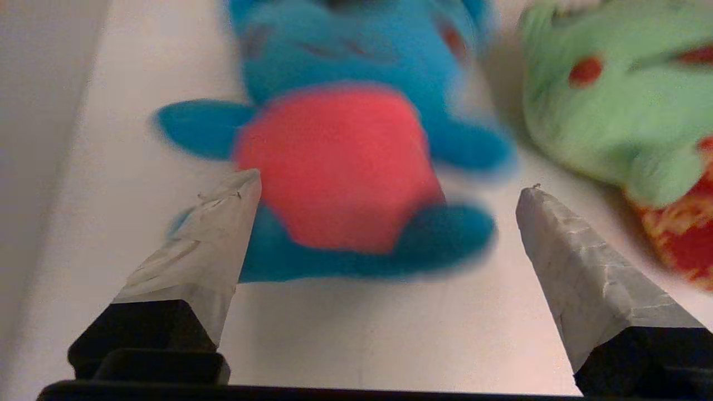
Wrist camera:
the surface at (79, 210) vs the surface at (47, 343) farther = the surface at (79, 210)
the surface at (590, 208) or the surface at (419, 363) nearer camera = the surface at (419, 363)
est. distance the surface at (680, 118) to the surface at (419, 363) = 6.2 inches
